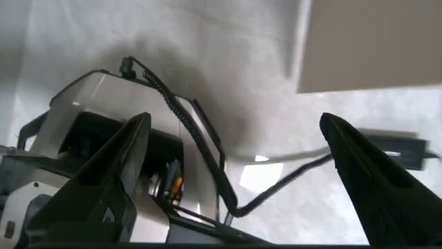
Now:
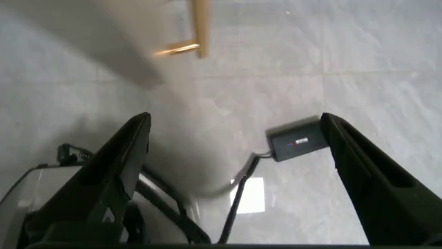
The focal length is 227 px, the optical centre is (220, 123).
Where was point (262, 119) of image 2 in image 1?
[355, 115]
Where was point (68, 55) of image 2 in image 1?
out of view
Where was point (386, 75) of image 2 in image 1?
out of view
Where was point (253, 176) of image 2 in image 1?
[321, 168]
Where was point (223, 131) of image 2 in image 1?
[309, 112]
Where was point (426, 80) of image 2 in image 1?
out of view
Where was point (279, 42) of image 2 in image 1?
hidden
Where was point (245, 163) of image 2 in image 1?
[318, 153]
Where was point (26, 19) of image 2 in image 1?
out of view
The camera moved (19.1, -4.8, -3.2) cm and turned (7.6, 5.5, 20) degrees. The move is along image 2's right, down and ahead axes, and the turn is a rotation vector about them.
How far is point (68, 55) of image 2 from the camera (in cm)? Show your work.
Match in image 1: out of view, so can't triangulate
Estimated depth ≈ 76.6 cm
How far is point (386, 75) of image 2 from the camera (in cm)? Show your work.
Match in image 1: out of view, so can't triangulate
Estimated depth ≈ 80.5 cm
